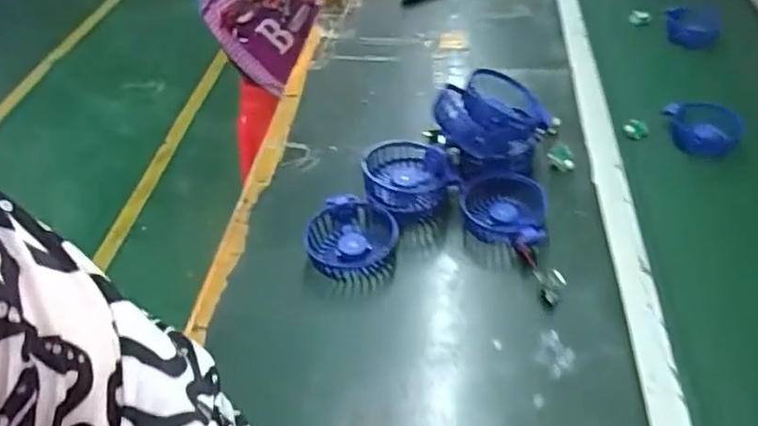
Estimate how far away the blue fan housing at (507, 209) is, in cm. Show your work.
Edge pixels: (460, 208), (546, 208)
Physical size ~ 9.2 cm
Apparent size = 546 - 460 = 86 px
Focal length ~ 580 px
Depth = focal length * physical size / apparent size = 580 * 9.2 / 86 = 62.0 cm
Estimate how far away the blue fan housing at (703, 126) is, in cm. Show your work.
Edge pixels: (669, 129), (742, 129)
Physical size ~ 9.8 cm
Apparent size = 742 - 669 = 73 px
Depth = focal length * physical size / apparent size = 580 * 9.8 / 73 = 77.9 cm
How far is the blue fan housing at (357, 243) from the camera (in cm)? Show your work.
Edge pixels: (305, 238), (399, 238)
Physical size ~ 9.6 cm
Apparent size = 399 - 305 = 94 px
Depth = focal length * physical size / apparent size = 580 * 9.6 / 94 = 59.2 cm
